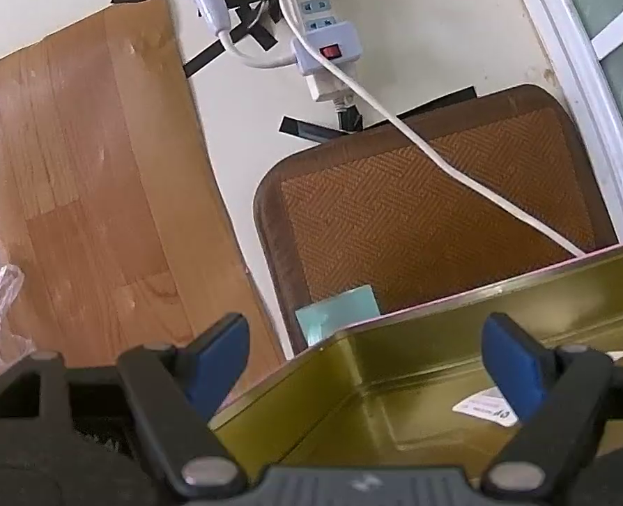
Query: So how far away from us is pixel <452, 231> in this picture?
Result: Pixel <452, 231> sits about 0.509 meters away.
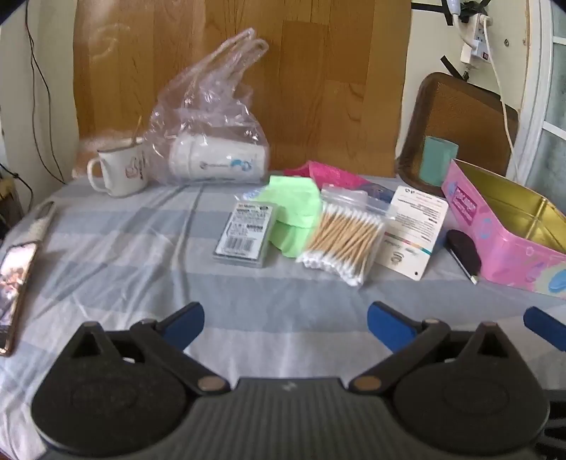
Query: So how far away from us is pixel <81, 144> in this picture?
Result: Pixel <81, 144> sits about 0.452 meters away.
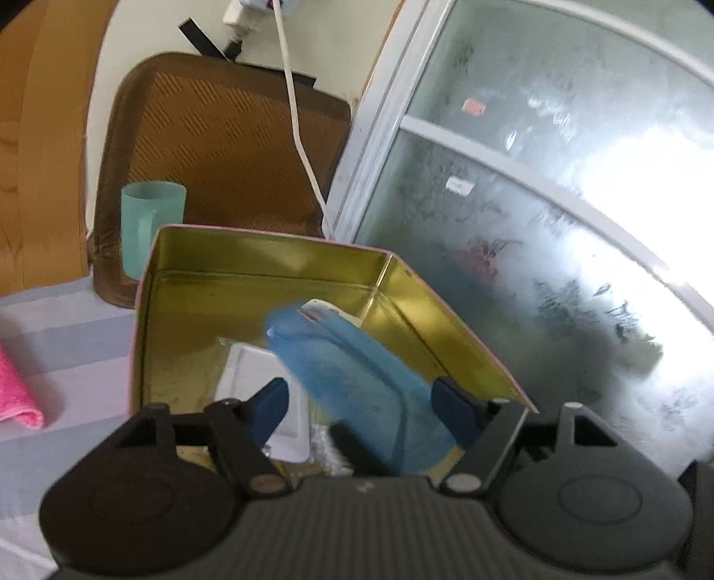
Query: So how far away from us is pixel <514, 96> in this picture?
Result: Pixel <514, 96> sits about 0.334 meters away.
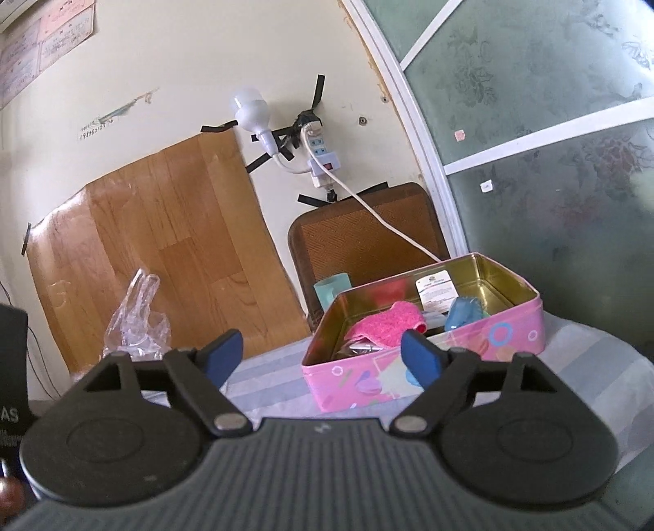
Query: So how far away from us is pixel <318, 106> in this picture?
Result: Pixel <318, 106> sits about 0.676 meters away.
